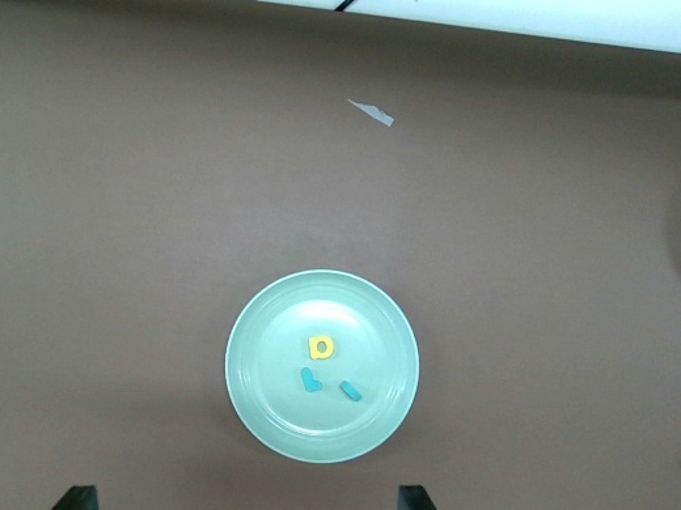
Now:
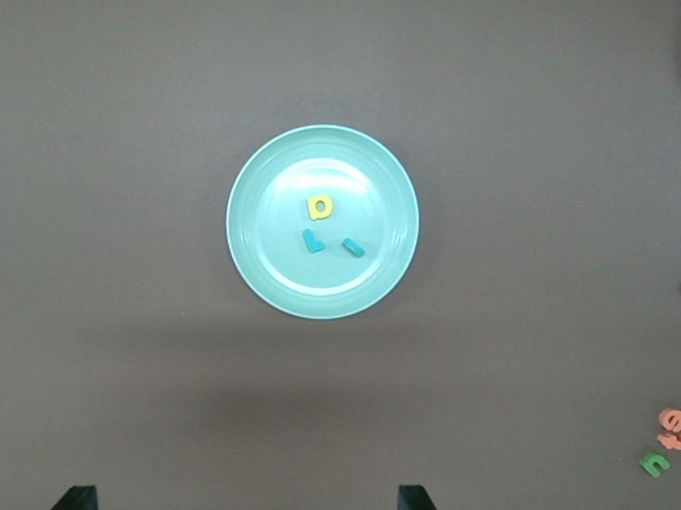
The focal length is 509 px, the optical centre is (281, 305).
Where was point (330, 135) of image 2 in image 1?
[337, 280]
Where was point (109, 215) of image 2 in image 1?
[110, 332]
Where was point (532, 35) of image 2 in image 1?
[533, 208]
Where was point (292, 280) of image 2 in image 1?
[287, 418]
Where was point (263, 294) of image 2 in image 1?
[256, 431]
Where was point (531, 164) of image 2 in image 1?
[530, 325]
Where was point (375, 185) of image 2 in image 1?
[377, 331]
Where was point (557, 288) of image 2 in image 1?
[555, 451]
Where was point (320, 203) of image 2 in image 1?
[321, 343]
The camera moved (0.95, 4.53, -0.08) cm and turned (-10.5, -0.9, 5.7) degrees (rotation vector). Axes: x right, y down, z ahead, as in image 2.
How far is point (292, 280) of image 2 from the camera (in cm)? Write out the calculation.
Same point in image 1: (287, 418)
Lens distortion: small
Without the rotation = (287, 418) rotated by (10.5, 0.9, -5.7) degrees = (301, 322)
Shift in y = 322 - 280 = 42 px
Pixels from centre = 322 - 305 = 17 px
Depth = (focal length * move down - pixels from centre * move ahead) / shift = (509 * 4.53 - 17 * (-0.08)) / 42 = (2305.77 - (-1.36)) / 42 = 2307.13 / 42 = 54.9 cm
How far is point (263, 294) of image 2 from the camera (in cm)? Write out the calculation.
Same point in image 1: (256, 431)
Lens distortion: small
Without the rotation = (256, 431) rotated by (10.5, 0.9, -5.7) degrees = (272, 337)
Shift in y = 337 - 294 = 43 px
Pixels from centre = 337 - 305 = 32 px
Depth = (focal length * move down - pixels from centre * move ahead) / shift = (509 * 4.53 - 32 * (-0.08)) / 43 = (2305.77 - (-2.56)) / 43 = 2308.33 / 43 = 53.7 cm
